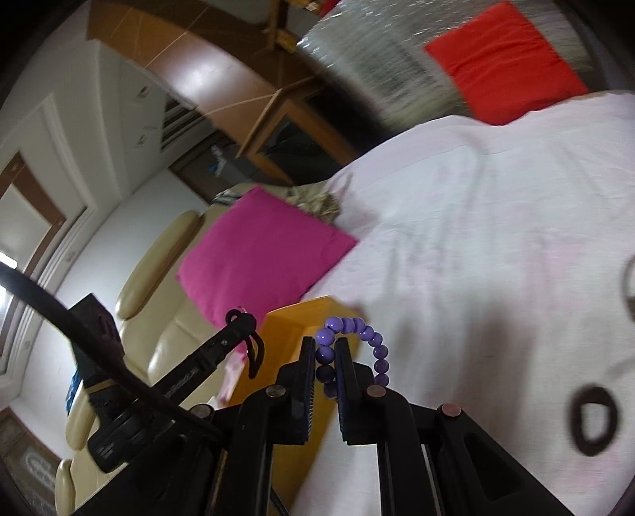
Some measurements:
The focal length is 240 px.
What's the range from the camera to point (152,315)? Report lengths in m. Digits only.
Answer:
0.686
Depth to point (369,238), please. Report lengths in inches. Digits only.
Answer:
19.6
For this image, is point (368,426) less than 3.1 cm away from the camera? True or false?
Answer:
false
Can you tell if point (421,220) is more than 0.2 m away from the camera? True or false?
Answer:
true
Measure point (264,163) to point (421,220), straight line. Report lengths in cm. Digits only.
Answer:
87.7
